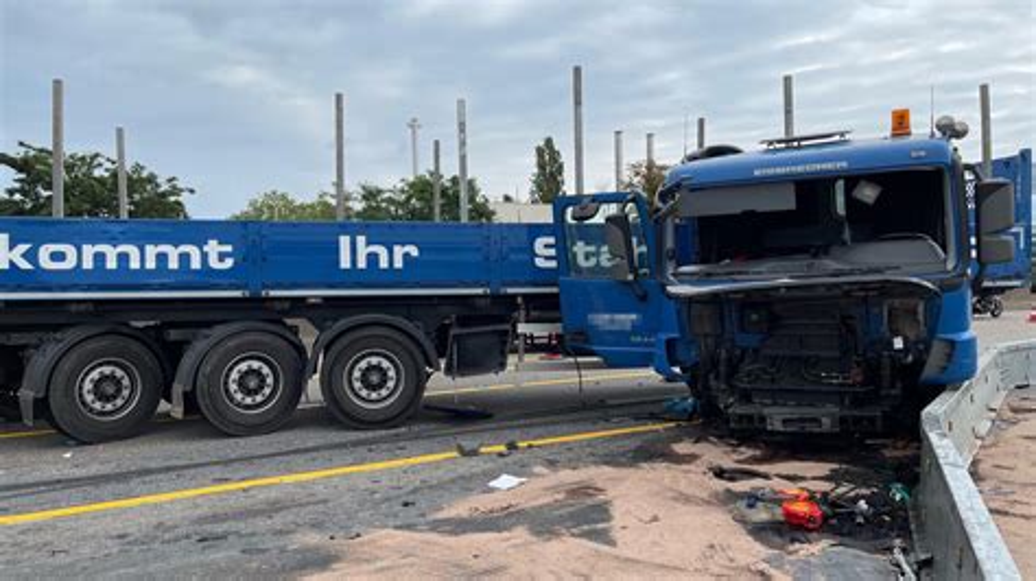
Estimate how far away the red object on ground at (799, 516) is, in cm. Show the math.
Edges: (781, 514), (824, 514)
Real size ≈ 24.5 cm
Size in the image = 824 − 781 = 43 px
Focal length ≈ 900 px
Depth = focal length × real size ÷ size in the image = 900 × 24.5 ÷ 43 = 512.8 cm
